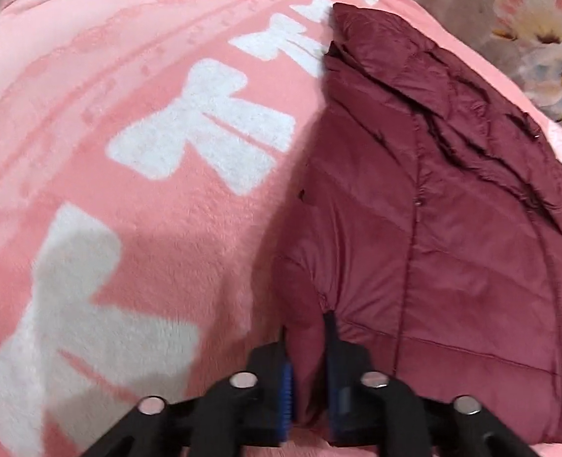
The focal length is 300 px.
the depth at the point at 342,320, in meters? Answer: 0.127 m
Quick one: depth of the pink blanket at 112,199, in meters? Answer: 0.134 m
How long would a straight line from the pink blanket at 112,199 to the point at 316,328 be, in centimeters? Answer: 11.3 cm
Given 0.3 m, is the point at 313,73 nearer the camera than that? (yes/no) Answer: yes
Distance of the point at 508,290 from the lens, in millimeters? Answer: 164 mm
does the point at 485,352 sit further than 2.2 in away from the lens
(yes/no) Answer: yes
